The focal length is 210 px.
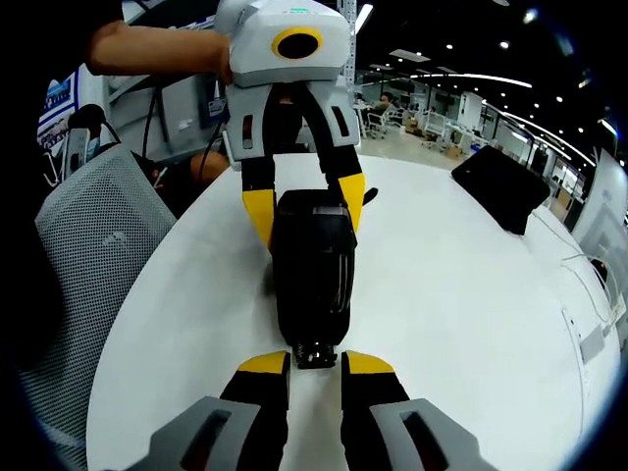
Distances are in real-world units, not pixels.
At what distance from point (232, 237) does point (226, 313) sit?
0.101m

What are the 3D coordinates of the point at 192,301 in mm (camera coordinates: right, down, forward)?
(-114, 48, 162)

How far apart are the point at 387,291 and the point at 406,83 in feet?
19.374

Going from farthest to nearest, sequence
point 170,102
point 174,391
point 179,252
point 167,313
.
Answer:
point 170,102 > point 179,252 > point 167,313 > point 174,391

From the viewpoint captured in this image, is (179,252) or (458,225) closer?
(179,252)

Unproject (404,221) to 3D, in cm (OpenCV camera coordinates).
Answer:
(11.8, -3.8, 25.9)

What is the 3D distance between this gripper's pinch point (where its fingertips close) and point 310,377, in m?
0.027

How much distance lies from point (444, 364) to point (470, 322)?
0.055 m

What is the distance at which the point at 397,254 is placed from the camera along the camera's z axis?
0.211 metres

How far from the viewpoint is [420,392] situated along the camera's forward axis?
109 millimetres

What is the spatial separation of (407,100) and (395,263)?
5.803 meters

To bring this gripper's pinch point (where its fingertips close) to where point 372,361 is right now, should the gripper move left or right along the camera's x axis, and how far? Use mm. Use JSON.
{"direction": "right", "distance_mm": 23}

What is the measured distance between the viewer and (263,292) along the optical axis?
17.4cm

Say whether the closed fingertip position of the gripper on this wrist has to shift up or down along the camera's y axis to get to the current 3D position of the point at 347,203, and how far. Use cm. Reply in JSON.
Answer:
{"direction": "up", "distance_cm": 9.5}

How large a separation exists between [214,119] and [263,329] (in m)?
2.458

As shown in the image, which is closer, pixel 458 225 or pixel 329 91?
pixel 329 91

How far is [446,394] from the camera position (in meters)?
0.104

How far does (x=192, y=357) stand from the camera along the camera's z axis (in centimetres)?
12.4

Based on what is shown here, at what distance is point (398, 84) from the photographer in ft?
12.175

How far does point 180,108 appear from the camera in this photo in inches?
56.95

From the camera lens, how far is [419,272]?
19.3 centimetres

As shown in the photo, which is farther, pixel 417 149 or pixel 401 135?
pixel 401 135

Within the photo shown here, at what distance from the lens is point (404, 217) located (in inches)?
10.47

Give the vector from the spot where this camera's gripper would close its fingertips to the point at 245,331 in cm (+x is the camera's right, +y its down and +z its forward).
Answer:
(-5.9, 0.2, 2.1)

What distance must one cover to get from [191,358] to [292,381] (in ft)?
0.265

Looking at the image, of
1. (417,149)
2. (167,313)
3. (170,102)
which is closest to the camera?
(167,313)

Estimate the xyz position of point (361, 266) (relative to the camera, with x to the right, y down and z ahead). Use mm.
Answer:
(44, 17, 199)
